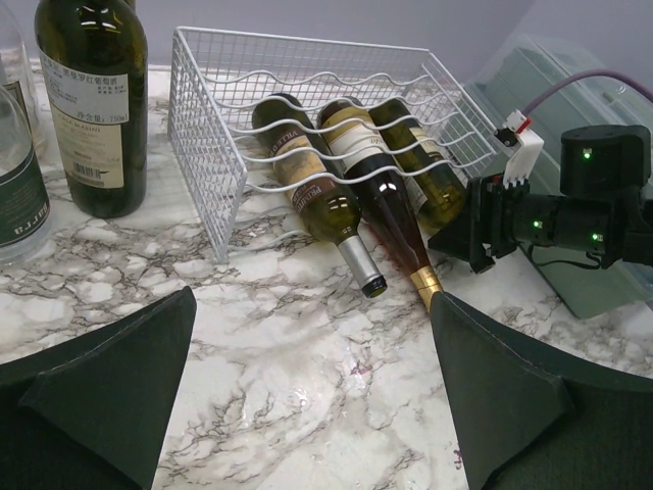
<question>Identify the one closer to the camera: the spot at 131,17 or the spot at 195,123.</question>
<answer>the spot at 131,17</answer>
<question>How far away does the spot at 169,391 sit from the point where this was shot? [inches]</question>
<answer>5.0 inches</answer>
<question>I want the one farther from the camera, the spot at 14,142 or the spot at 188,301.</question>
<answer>the spot at 14,142</answer>
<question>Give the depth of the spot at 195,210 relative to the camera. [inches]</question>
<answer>18.4 inches</answer>
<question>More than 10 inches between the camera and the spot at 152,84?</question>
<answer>yes</answer>
